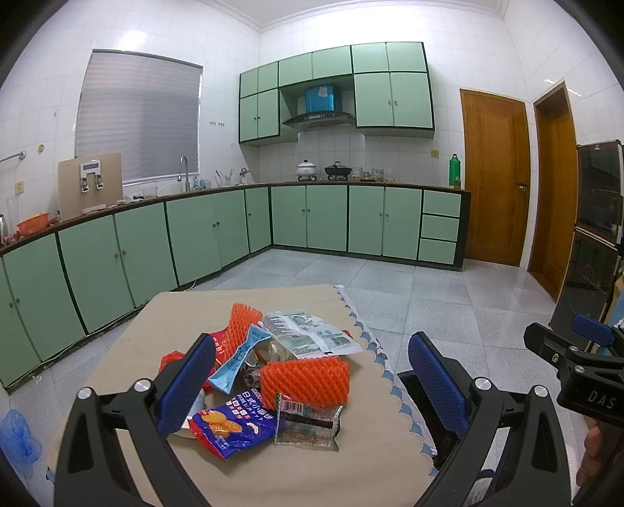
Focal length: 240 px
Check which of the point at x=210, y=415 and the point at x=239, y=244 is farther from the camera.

the point at x=239, y=244

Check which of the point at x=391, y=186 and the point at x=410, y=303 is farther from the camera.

the point at x=391, y=186

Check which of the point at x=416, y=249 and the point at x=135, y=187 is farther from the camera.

the point at x=416, y=249

